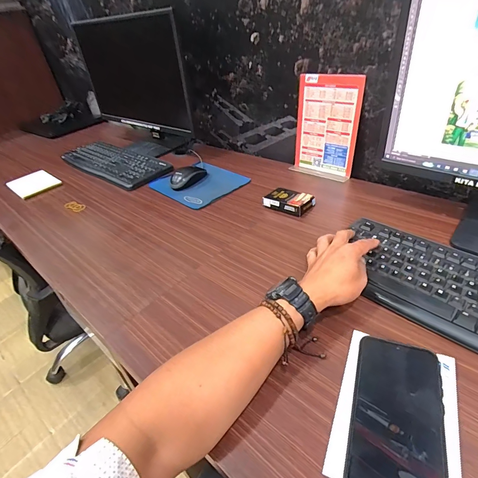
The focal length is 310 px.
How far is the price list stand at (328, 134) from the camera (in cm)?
70.4
